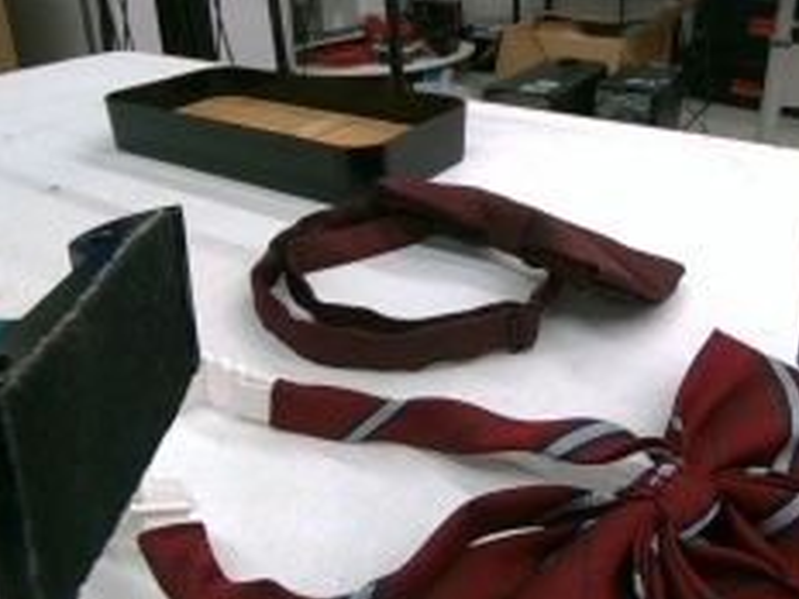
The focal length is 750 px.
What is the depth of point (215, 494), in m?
0.182
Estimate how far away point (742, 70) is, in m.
2.611
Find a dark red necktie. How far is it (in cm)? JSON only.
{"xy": [353, 339], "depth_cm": 22.5}
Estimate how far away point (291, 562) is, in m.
0.163
